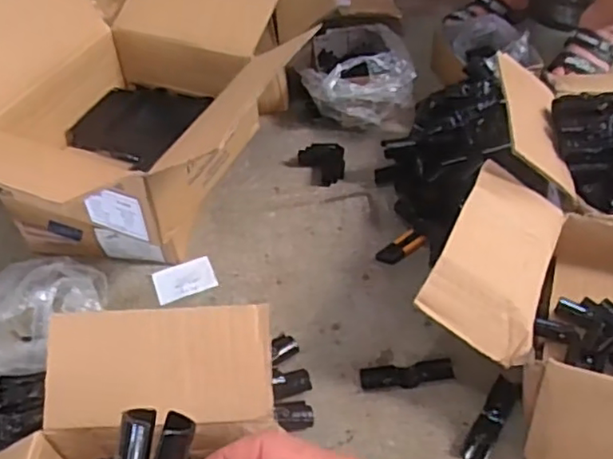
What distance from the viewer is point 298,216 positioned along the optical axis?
1107 mm

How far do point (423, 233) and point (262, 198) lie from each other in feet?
0.988

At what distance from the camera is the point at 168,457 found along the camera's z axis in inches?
11.75

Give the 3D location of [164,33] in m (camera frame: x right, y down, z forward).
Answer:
(-0.244, -0.339, 1.078)

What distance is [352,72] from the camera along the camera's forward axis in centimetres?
123.5

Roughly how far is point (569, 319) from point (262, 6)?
0.687 meters

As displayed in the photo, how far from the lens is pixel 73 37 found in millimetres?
1008

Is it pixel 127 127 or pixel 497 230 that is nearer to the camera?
pixel 497 230

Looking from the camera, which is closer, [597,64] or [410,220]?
[410,220]

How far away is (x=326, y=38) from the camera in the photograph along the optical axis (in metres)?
1.408

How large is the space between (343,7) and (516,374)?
3.593ft

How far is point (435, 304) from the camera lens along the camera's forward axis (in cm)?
76.0

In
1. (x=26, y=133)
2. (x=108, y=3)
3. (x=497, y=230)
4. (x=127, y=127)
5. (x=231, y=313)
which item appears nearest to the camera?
(x=231, y=313)

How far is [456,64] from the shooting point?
4.440 ft

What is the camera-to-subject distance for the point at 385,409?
2.756 ft

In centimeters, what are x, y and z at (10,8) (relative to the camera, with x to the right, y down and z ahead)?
(-43.9, -32.9, 92.9)

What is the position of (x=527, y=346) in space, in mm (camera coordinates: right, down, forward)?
(271, 143, 765)

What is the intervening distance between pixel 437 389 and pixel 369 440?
121 millimetres

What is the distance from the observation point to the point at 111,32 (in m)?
1.095

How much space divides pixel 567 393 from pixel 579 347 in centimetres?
10.2

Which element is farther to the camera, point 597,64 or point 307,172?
point 597,64

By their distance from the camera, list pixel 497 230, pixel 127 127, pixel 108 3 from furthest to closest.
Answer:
pixel 108 3
pixel 127 127
pixel 497 230

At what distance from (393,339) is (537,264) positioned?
0.231 meters
